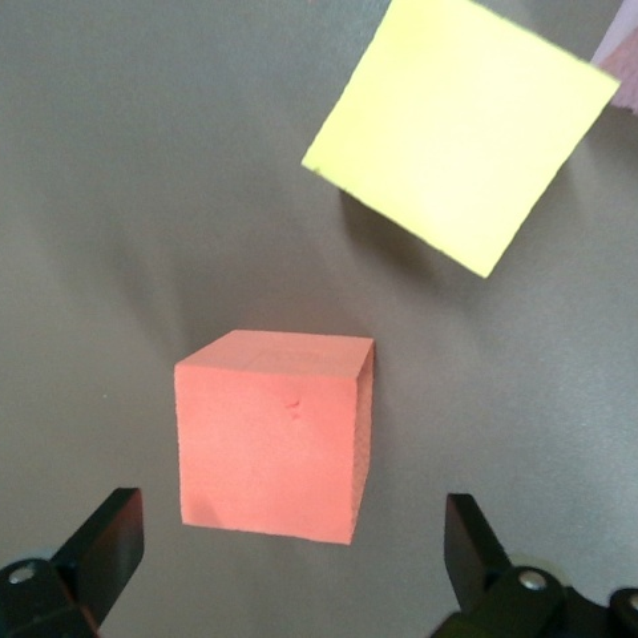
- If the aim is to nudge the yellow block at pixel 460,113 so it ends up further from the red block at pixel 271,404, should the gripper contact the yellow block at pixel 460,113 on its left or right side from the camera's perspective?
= left
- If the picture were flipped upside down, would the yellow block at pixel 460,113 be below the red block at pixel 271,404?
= yes
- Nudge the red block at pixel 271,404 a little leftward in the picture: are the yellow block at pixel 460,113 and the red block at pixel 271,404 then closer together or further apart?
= further apart
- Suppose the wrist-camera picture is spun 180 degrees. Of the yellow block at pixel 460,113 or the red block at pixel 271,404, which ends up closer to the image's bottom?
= the yellow block
